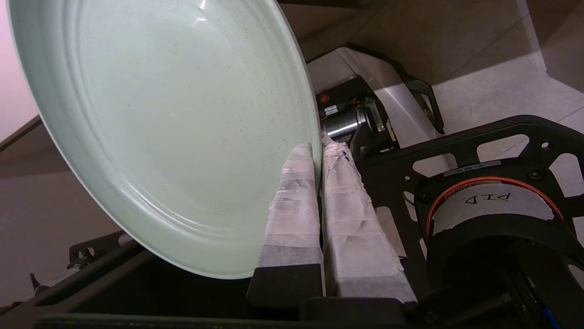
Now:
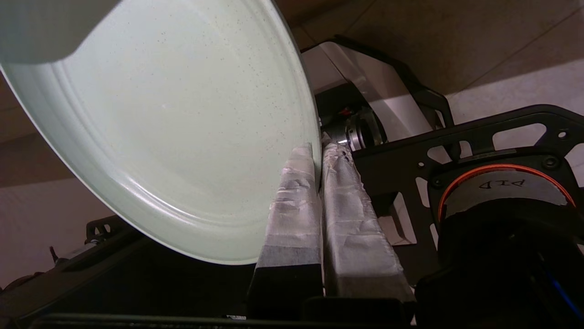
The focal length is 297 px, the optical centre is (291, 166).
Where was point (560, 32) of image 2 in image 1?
[510, 36]
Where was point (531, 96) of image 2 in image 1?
[494, 84]
